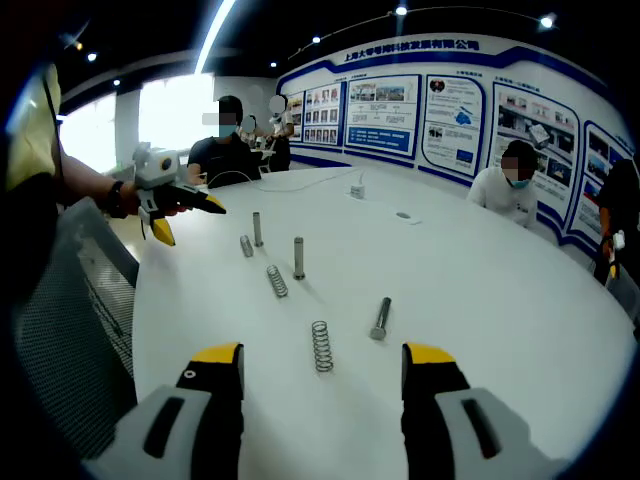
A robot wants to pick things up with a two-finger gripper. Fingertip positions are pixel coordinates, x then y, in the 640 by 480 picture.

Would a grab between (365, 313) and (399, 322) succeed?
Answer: Yes

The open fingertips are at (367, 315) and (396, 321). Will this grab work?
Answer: Yes

